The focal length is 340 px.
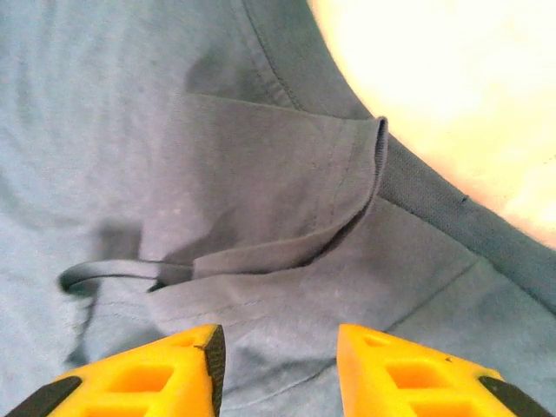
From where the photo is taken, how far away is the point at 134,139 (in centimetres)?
14.6

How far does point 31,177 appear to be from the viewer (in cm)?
17.3

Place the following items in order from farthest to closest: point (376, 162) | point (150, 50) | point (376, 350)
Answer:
point (150, 50)
point (376, 162)
point (376, 350)

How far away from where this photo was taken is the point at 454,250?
0.352ft

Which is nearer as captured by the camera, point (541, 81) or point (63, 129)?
point (541, 81)

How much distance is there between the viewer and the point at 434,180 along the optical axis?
106 mm

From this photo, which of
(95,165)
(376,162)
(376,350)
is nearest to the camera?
(376,350)

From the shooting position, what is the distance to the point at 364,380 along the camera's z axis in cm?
6.8

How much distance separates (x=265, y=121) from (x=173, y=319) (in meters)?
0.085

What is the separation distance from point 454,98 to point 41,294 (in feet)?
0.710

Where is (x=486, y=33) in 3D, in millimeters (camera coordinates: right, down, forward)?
(59, -51, 95)

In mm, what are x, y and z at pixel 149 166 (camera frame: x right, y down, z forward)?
(-55, -20, 145)

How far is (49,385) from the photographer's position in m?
0.063

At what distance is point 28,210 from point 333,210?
0.163 metres

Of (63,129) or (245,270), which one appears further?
(63,129)

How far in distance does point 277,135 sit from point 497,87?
6.8cm

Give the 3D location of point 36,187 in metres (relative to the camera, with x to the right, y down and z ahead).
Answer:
(-0.124, -0.013, 0.173)

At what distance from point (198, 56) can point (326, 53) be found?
0.049 metres

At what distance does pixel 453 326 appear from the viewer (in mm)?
111

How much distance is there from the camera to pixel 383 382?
2.46 inches

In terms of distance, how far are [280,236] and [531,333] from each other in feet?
0.277

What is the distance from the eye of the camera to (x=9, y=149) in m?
0.176
